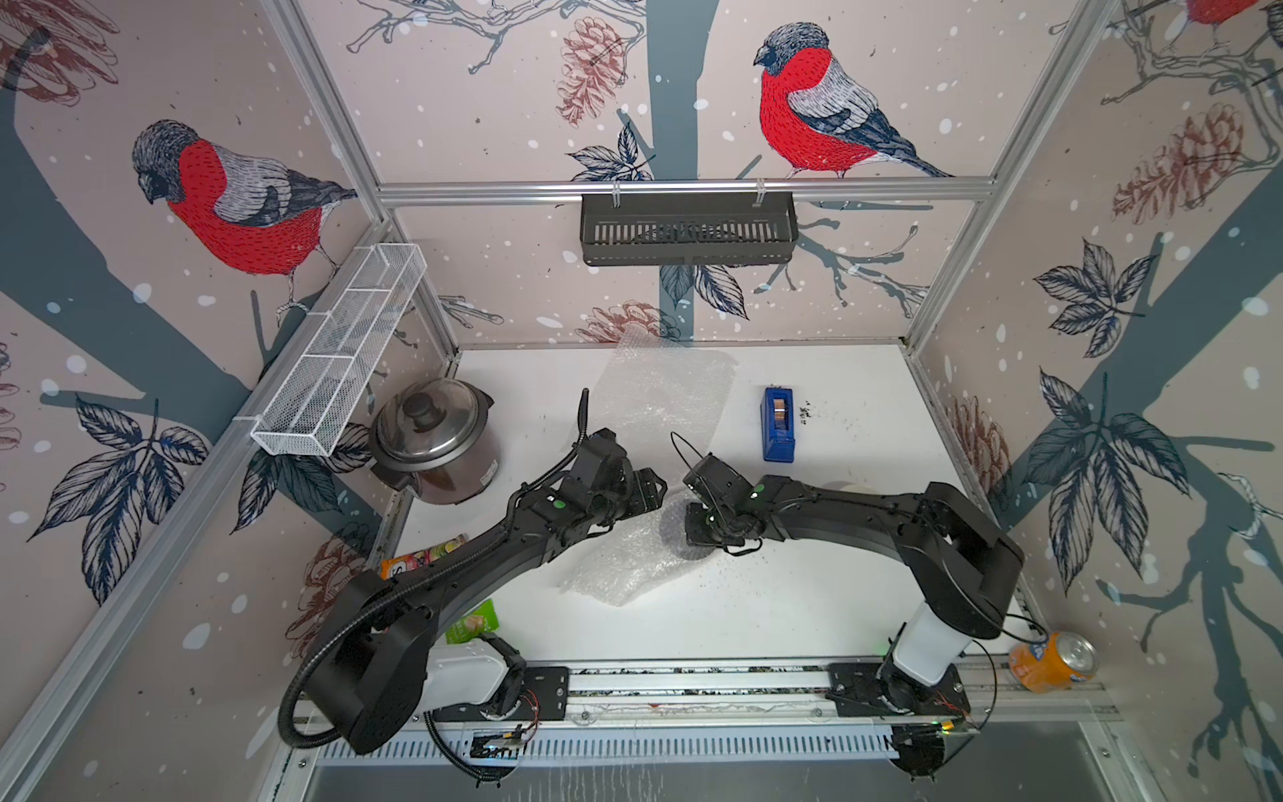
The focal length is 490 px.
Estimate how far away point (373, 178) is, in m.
0.922
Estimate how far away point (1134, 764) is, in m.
0.699
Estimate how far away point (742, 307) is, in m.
1.210
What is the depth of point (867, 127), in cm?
88.7
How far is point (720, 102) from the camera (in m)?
0.862
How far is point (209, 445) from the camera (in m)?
0.621
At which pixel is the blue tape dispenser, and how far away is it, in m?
(776, 409), 1.019 m
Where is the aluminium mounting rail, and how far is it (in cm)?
(635, 694), 76.1 cm
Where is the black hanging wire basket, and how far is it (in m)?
(640, 232), 1.083 m
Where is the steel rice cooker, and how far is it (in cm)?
(434, 439), 87.0 cm
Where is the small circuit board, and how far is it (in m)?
(503, 745), 0.718 m
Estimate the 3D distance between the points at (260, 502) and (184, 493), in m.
0.136
